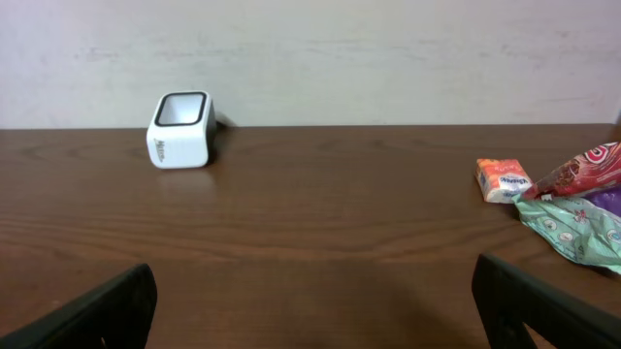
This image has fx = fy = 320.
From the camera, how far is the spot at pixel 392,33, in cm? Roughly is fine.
53
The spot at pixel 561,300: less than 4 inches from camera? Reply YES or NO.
YES
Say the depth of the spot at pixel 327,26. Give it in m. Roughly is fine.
0.53
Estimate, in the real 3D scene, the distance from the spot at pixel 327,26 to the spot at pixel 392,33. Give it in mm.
111
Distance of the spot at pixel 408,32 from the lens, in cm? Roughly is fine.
53
